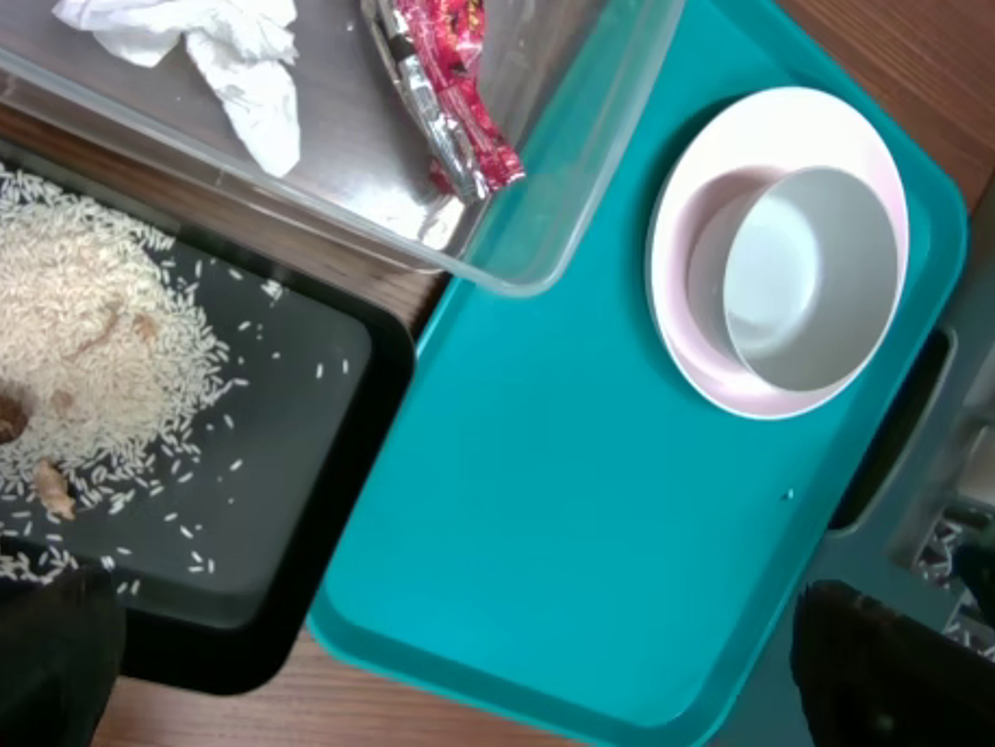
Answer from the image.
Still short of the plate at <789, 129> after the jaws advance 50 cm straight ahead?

No

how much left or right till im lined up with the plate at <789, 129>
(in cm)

right by 18.4

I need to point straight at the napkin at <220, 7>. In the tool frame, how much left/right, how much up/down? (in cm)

left by 8.8; up by 7.5

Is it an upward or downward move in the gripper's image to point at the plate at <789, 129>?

up

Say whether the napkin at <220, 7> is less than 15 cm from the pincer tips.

No

